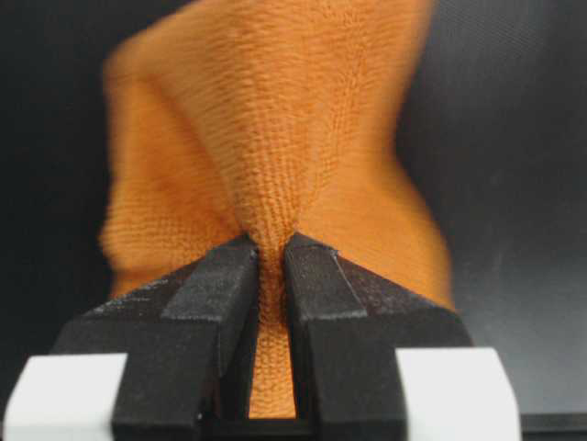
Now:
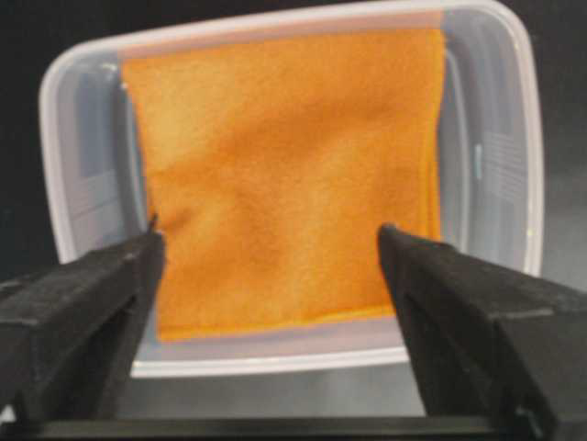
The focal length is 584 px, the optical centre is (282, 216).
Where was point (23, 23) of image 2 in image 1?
out of view
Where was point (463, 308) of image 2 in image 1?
on the gripper
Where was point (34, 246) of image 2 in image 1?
out of view
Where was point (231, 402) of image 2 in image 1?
out of view
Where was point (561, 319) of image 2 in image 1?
on the gripper
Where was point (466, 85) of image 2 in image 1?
out of view
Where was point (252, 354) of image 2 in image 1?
out of view
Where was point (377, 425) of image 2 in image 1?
on the gripper
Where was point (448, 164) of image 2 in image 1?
out of view
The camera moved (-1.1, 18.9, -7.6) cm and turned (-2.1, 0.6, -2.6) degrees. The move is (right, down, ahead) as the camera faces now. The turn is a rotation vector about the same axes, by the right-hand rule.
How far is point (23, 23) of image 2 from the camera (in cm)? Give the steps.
Same point in image 1: out of view, so can't triangulate
Depth by eye ≈ 32.0 cm
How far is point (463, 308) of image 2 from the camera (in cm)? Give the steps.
Same point in image 1: it moves with the camera, so can't triangulate
Depth by eye ≈ 9.8 cm
